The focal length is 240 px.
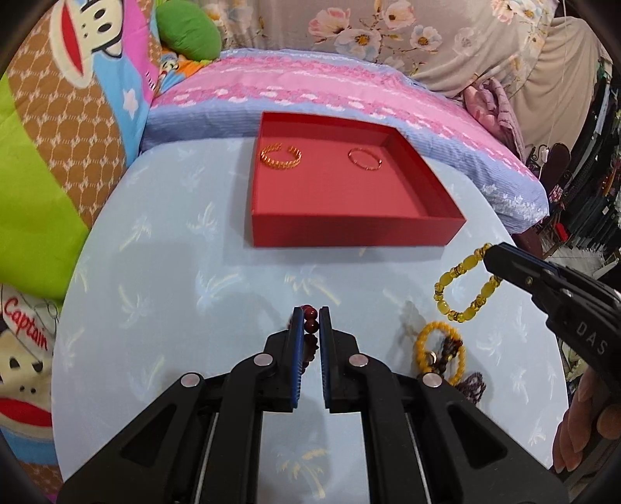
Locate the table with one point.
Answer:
[163,271]

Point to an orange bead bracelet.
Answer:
[441,351]

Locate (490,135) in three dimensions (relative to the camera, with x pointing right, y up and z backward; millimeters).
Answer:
(804, 521, -747)

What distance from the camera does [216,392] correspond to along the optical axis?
2.59 inches

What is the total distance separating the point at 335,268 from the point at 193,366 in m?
0.16

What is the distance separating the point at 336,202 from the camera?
29.2cm

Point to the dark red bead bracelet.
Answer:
[311, 324]

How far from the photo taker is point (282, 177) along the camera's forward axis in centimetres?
30.6

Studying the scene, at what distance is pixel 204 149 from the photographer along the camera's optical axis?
1.094 feet

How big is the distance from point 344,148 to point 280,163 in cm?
13.4

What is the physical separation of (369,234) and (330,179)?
0.12m

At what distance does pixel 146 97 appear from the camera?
0.31m

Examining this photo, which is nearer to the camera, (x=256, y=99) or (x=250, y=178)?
(x=250, y=178)

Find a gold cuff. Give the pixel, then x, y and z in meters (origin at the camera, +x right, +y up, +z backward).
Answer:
(280, 156), at (-0.045, 0.142, -0.335)

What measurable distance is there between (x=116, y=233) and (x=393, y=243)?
326 millimetres

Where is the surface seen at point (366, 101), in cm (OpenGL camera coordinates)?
(13.8, 37.4, -49.8)

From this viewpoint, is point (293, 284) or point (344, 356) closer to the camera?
point (344, 356)

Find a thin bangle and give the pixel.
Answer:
[365, 159]

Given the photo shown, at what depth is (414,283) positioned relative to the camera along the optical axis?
0.24m

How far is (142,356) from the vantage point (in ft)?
0.49

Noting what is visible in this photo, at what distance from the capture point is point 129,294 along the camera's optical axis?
0.584ft

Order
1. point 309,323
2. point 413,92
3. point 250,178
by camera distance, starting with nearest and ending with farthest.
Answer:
point 309,323
point 250,178
point 413,92
